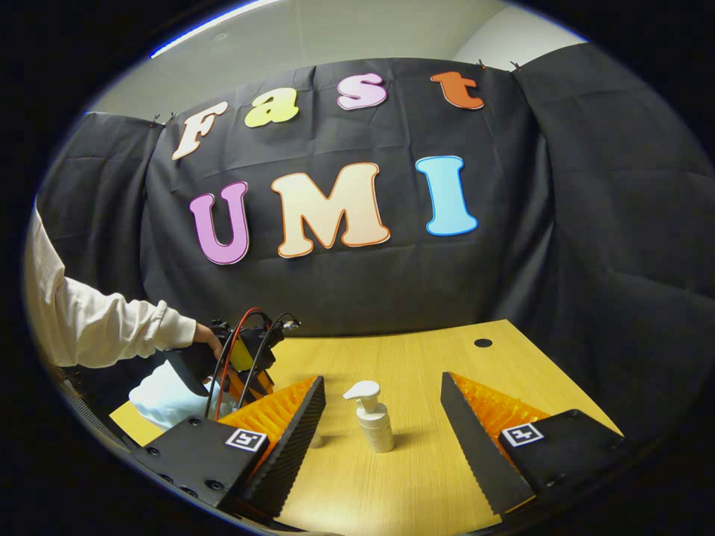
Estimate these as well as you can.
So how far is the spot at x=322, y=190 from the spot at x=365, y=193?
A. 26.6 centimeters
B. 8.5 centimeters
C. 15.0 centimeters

C

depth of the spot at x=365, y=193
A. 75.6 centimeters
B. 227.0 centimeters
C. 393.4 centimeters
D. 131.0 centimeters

A

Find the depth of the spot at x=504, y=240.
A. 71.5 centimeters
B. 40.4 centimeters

A

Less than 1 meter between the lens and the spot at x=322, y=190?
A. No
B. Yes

B

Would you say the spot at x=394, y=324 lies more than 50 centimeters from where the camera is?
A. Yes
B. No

A

